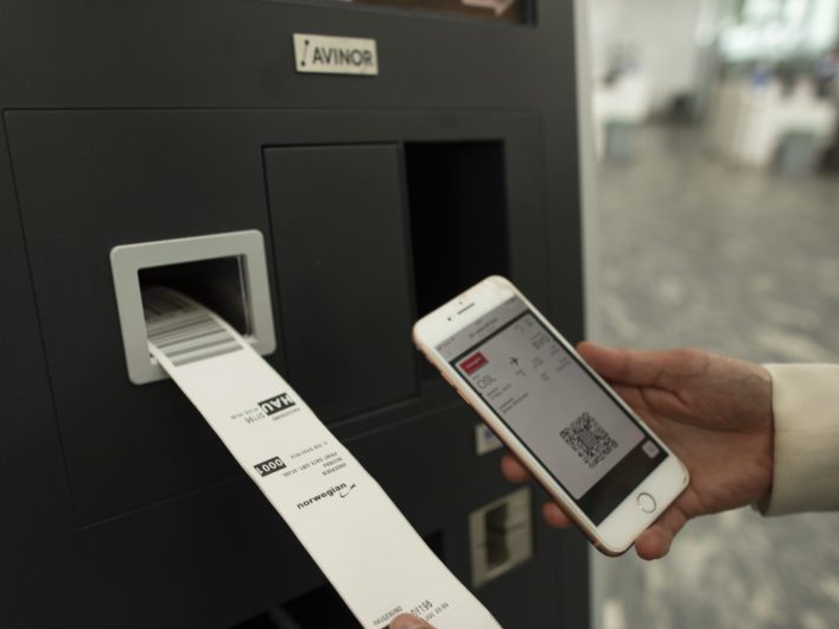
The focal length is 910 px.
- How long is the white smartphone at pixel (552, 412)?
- 14 cm
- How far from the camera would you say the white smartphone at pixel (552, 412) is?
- 41 cm
